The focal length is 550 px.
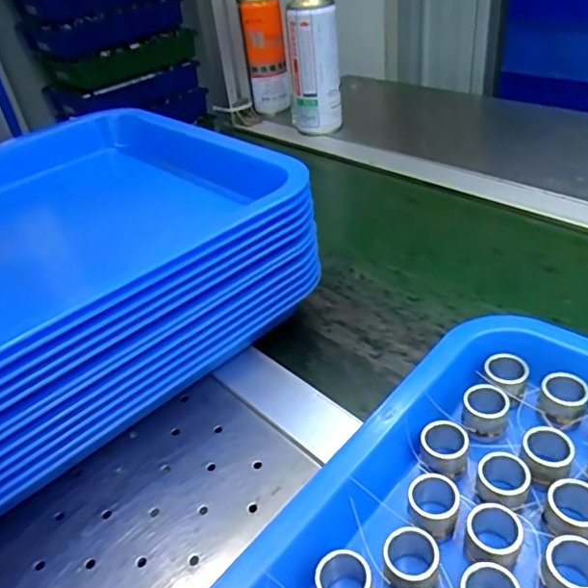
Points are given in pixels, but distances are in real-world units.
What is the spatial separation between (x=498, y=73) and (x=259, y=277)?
1.73 m

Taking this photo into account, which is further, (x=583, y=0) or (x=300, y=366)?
(x=583, y=0)

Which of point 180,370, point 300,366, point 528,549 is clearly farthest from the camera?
point 300,366

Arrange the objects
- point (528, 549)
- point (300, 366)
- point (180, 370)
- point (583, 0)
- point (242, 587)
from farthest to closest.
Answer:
point (583, 0) > point (300, 366) > point (180, 370) > point (528, 549) > point (242, 587)

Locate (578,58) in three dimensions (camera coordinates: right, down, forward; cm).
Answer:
(83.5, -69.0, 160.4)

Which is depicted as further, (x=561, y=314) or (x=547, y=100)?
(x=547, y=100)

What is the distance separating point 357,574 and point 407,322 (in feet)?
0.68

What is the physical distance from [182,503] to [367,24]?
1.72 meters

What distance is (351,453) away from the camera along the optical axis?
278 millimetres

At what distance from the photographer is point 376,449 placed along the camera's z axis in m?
0.28

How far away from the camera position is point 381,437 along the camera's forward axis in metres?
0.29

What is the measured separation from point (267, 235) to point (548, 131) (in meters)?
1.79

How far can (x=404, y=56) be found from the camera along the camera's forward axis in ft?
6.36

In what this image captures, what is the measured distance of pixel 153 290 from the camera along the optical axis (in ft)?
1.00

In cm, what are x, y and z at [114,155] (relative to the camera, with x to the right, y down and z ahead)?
(-16.9, -13.0, 52.2)

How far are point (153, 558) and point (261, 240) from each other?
0.19 meters

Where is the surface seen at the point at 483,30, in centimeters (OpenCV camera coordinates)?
(60.5, -84.0, 175.5)

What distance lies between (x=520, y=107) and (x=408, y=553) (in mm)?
1868

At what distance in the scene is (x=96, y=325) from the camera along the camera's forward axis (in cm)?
28.9

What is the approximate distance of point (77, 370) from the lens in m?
0.29

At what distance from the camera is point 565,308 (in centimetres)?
40.7

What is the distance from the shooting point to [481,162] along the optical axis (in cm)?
201.3

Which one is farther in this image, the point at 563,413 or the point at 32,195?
the point at 32,195
